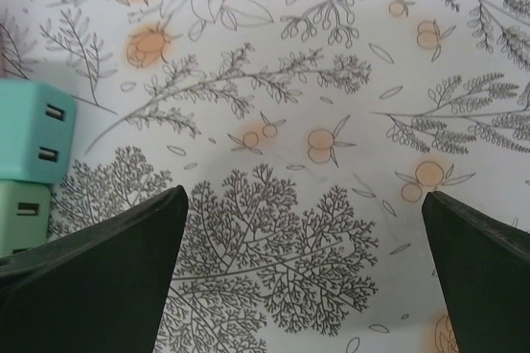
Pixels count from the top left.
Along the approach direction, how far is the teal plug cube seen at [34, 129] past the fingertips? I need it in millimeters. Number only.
19
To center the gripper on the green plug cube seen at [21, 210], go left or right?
left
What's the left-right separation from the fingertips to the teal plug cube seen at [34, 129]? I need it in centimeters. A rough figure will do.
11 left
